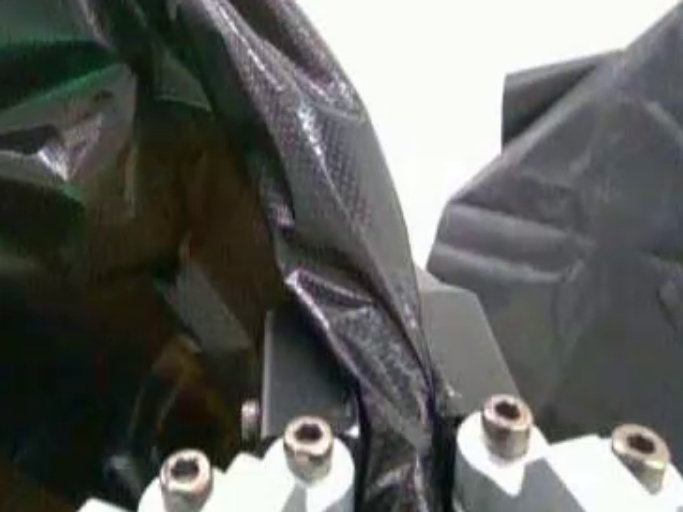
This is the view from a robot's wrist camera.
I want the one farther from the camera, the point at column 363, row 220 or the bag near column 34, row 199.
bag near column 34, row 199
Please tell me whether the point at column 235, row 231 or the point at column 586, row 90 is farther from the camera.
point at column 586, row 90
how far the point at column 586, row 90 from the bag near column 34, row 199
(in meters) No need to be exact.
0.34
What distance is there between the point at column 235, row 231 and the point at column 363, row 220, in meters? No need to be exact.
0.03
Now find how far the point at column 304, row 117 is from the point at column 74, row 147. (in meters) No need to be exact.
0.05
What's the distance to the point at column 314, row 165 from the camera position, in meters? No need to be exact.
0.11
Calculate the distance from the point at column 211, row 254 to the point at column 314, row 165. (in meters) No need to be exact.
0.04
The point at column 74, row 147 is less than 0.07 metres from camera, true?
No.
